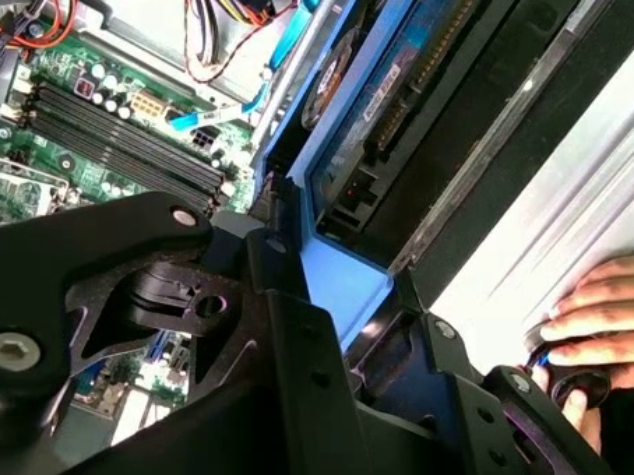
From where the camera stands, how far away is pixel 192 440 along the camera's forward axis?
6.9 cm

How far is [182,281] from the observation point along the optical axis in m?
0.103

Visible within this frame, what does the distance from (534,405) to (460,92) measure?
0.074m

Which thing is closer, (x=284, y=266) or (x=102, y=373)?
(x=284, y=266)

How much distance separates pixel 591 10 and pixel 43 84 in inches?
12.10

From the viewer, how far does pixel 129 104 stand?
35.6 centimetres

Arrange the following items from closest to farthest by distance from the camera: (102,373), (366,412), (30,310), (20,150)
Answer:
(30,310) → (366,412) → (20,150) → (102,373)

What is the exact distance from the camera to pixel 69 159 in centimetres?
37.4

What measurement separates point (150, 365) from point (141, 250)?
1.278ft

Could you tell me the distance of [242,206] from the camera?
1.285 feet

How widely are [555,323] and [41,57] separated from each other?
419 mm

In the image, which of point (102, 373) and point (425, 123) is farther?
point (102, 373)

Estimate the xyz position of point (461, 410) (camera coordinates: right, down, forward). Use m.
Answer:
(0.024, 0.029, 0.092)

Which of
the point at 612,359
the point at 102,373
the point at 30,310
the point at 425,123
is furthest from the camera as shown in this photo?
the point at 102,373

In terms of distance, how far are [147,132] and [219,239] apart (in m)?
0.272

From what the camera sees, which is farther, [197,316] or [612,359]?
[612,359]

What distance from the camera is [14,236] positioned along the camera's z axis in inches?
3.15

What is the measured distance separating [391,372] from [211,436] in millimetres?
61

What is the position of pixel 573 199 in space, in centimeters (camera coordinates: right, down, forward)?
(19.0, -2.8, 41.9)

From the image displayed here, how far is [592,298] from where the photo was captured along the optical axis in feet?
1.398

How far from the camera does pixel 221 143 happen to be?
372mm

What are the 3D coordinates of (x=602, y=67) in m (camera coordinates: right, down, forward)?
(0.104, -0.061, 0.207)

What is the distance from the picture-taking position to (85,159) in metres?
0.375
